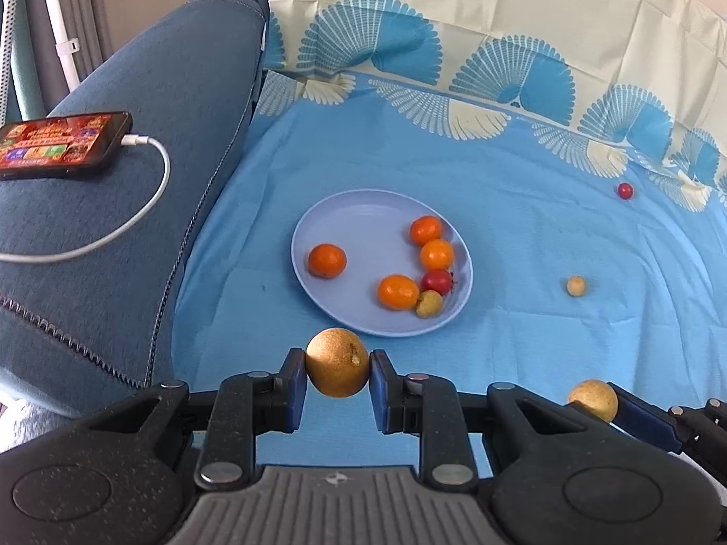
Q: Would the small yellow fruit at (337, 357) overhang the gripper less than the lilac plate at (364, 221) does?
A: yes
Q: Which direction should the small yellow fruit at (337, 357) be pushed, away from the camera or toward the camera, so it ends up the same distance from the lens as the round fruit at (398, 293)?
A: away from the camera
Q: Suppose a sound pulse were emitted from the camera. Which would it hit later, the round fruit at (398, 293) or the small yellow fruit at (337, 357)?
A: the round fruit
